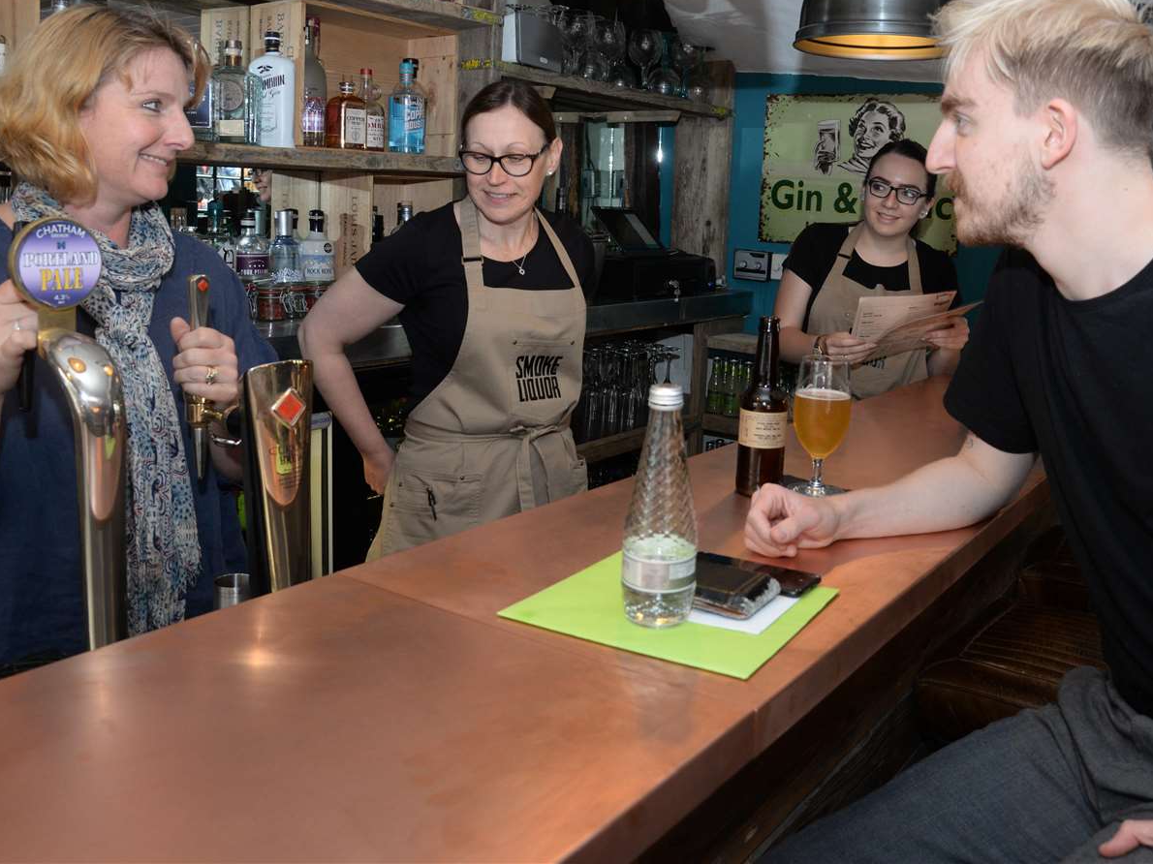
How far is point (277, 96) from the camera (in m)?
3.299
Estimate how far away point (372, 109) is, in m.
3.727
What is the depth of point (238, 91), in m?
3.254
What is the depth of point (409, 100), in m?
3.832
